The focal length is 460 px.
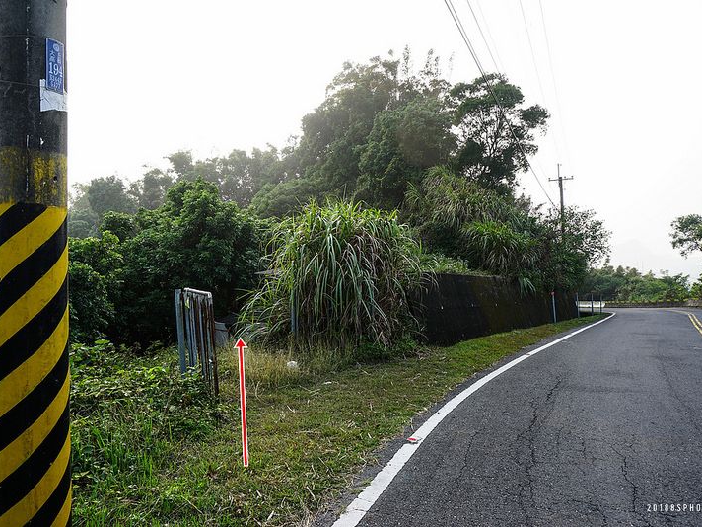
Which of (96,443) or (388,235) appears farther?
(388,235)

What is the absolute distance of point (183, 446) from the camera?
3918 millimetres

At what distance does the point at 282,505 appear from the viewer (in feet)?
9.74

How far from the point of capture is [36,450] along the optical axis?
66.8 inches

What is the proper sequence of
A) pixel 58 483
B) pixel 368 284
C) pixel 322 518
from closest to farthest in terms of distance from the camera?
pixel 58 483 → pixel 322 518 → pixel 368 284

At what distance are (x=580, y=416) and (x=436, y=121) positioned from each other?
16458 millimetres

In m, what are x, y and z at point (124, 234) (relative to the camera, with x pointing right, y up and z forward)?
(-6.63, 0.86, 13.42)

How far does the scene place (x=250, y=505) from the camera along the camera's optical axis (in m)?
2.92

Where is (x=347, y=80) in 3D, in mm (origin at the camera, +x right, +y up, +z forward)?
(-198, 10150, 25686)

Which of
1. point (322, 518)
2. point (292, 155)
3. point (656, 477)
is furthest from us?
point (292, 155)

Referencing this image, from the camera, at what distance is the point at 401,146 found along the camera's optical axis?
64.7 feet

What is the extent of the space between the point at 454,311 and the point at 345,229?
3.96 m

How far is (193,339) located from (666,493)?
455cm

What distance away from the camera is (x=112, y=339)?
11129mm

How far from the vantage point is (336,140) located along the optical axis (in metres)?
23.6

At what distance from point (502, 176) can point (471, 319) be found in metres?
13.4

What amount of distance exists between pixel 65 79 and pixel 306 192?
21.3 m

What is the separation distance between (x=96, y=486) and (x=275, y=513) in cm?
127

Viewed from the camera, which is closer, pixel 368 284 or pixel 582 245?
pixel 368 284

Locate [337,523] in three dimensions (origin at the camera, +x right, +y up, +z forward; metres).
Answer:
(-0.08, -1.57, 2.80)

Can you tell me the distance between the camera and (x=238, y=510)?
113 inches

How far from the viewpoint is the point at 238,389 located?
228 inches

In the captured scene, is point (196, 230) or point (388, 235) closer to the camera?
point (388, 235)
